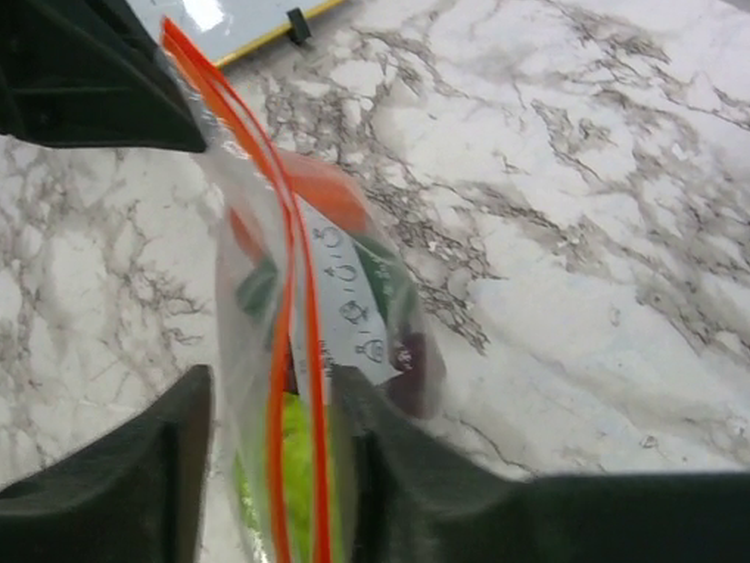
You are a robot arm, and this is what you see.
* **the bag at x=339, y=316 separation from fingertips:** 66 mm
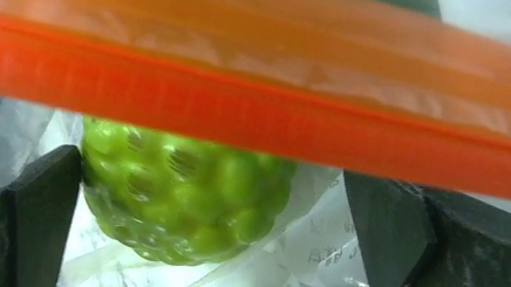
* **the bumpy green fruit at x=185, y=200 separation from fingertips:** 26 mm
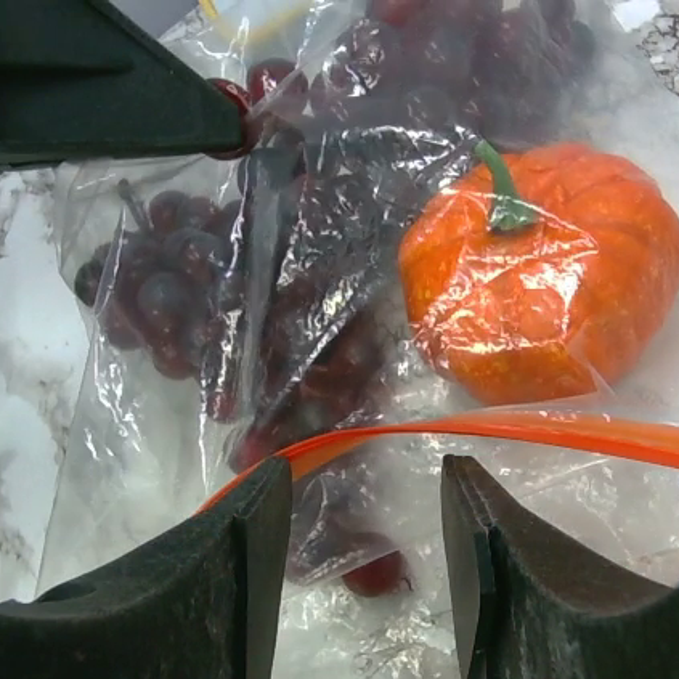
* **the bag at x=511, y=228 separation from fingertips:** 71 mm
